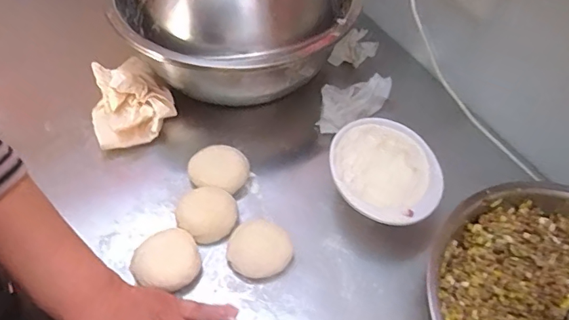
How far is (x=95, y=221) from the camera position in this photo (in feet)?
1.729

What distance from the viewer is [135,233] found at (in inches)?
20.30

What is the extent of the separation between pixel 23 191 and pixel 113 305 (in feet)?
0.399

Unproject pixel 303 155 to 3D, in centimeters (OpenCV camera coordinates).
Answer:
(2.5, -0.6, 60.1)

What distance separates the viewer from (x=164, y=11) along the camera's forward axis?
54.3cm

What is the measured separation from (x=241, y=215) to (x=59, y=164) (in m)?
0.229

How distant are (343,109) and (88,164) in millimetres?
325

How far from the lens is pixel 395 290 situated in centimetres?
48.5

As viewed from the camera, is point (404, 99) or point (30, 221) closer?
point (30, 221)

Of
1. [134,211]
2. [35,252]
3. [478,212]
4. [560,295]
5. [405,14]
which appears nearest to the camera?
[35,252]

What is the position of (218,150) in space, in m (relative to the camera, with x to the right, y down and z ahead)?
(-0.078, -0.011, 0.552)

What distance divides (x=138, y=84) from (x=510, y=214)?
18.07 inches

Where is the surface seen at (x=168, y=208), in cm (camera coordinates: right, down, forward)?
(-13.3, 5.6, 53.6)

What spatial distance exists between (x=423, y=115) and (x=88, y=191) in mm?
437

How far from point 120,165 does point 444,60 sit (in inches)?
17.55

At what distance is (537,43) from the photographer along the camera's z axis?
514 mm

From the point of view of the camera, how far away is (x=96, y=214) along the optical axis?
0.531 metres

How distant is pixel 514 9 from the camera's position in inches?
20.16

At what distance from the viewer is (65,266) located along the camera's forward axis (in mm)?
391

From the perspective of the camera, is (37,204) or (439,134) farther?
(439,134)

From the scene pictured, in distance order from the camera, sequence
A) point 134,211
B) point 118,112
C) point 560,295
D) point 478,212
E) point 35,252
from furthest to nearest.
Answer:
point 118,112, point 134,211, point 478,212, point 560,295, point 35,252

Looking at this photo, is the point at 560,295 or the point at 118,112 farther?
the point at 118,112

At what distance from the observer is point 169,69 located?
0.574 m
